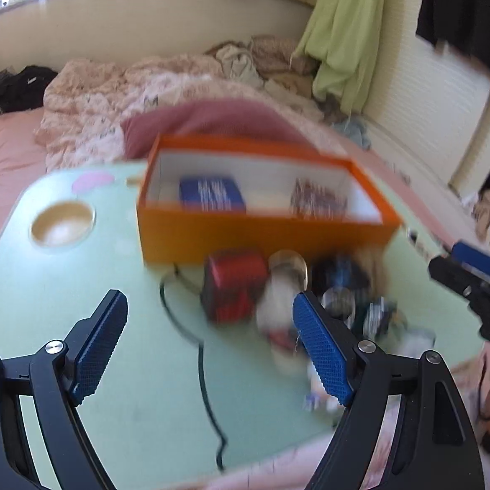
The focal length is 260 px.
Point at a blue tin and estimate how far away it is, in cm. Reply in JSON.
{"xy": [212, 196], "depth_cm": 25.9}
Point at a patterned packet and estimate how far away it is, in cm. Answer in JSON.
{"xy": [319, 199], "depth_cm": 27.2}
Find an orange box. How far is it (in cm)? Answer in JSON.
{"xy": [265, 235], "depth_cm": 19.0}
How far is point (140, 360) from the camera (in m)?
0.159
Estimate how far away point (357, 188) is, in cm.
26.2
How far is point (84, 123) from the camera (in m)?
0.652
